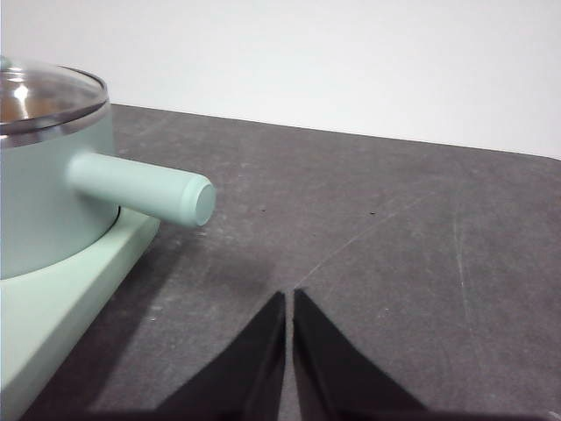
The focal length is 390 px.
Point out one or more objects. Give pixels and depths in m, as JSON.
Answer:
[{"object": "lid", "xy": [44, 96], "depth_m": 0.287}, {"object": "small steamer", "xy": [47, 201], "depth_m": 0.230}]

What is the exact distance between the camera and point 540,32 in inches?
23.98

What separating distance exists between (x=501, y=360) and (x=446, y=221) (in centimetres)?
20.4

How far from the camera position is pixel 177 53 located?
2.251 ft

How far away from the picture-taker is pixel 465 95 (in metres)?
0.667

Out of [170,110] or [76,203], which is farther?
[170,110]

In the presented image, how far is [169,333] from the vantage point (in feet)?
0.926

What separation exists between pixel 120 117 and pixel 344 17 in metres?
0.406

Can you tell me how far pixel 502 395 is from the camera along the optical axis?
264mm

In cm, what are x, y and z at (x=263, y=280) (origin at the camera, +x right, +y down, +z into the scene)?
(-2.1, 6.2, 34.3)

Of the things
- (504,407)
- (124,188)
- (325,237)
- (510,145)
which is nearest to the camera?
(124,188)

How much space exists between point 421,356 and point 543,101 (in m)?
0.571

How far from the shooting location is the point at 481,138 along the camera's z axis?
2.290 feet

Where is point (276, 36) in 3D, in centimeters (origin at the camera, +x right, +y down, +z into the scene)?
(-1.8, -28.6, 65.6)

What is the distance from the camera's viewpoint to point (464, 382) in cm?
26.9

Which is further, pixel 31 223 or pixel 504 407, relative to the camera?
pixel 504 407

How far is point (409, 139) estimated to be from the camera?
71.6cm

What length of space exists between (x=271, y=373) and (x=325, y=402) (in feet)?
0.071
